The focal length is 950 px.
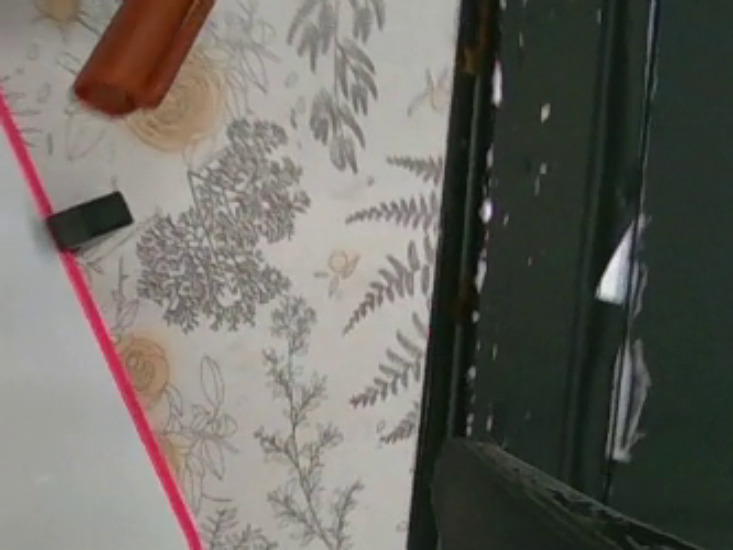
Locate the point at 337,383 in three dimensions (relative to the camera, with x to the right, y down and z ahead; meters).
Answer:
(-0.012, 0.044, 0.380)

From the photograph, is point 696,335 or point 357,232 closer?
point 357,232

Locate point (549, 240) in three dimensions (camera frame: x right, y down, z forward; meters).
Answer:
(0.069, -0.013, 0.394)

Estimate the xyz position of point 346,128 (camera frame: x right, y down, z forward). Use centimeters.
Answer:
(-0.9, -5.6, 37.5)

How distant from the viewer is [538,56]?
15.28 inches

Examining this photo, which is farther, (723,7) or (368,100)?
(723,7)

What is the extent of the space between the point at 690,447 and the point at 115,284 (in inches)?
9.52

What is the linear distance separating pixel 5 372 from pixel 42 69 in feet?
0.40

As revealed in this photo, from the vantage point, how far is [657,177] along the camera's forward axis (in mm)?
400

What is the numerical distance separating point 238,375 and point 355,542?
0.09 metres

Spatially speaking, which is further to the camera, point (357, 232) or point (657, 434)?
point (657, 434)

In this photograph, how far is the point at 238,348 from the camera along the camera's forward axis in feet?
1.22

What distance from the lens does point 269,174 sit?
369 millimetres

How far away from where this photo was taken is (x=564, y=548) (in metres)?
0.10

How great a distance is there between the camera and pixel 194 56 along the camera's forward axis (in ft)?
1.18

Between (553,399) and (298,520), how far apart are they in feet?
0.37

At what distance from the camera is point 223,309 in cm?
36.8

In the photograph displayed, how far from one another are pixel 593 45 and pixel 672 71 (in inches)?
1.28

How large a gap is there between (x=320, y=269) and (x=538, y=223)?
3.45 inches

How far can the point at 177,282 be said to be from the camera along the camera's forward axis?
0.36m

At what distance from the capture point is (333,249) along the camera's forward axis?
1.235 feet
